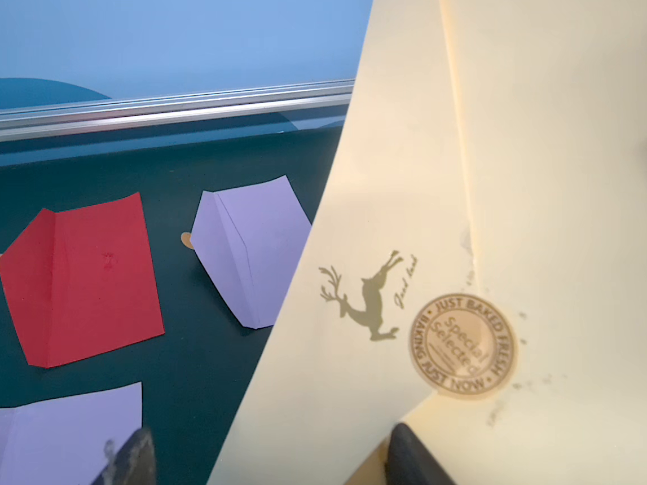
- Hit the cream envelope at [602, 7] sideways toward the farthest side edge of the frame. Which way is that, left or right?
- Left.
- Which sideways direction, left or right, would not bring the gripper nearer to the cream envelope as the camera sees it?
- Left.
